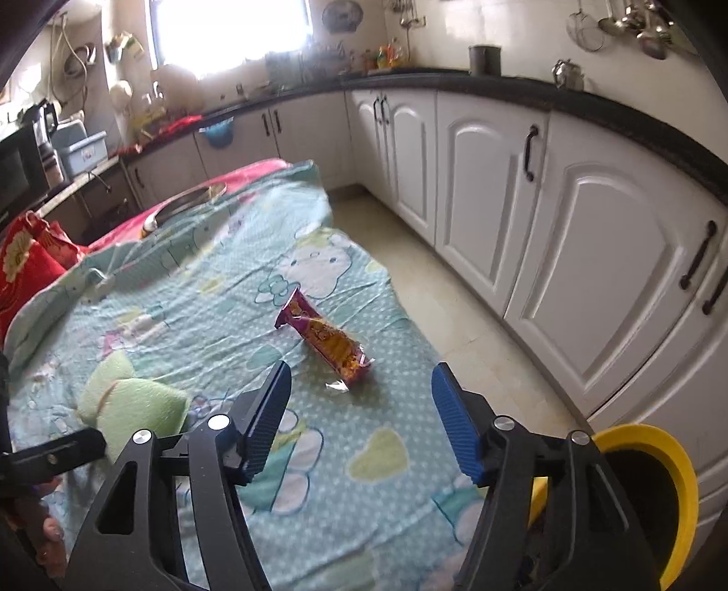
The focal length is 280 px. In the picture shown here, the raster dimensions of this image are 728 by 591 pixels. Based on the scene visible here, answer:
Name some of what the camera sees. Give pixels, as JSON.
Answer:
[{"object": "yellow-rimmed bin", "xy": [655, 491]}, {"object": "red cushion", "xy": [27, 264]}, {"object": "steel plate", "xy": [191, 200]}]

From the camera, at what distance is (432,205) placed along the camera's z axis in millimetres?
937

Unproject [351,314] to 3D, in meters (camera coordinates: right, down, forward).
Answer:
(-0.008, 0.012, 0.216)

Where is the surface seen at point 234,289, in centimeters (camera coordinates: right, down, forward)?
(-12.6, -0.9, 25.8)

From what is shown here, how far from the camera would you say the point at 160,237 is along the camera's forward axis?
348mm

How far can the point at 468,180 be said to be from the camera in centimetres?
69.4

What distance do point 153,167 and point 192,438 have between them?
1.627 meters

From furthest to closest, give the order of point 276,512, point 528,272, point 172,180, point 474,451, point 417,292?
point 172,180
point 417,292
point 528,272
point 276,512
point 474,451

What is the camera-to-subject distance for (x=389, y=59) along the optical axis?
1219mm

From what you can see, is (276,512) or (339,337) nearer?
(276,512)

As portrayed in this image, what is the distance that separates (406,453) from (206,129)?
4.869 feet

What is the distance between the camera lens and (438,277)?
106.2 cm

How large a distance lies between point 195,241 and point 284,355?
250 mm

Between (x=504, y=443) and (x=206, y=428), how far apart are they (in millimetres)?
89

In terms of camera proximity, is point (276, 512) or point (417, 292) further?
point (417, 292)

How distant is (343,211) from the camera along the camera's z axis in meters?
1.537

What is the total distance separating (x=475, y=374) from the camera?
30.24 inches

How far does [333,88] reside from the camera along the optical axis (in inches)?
46.11
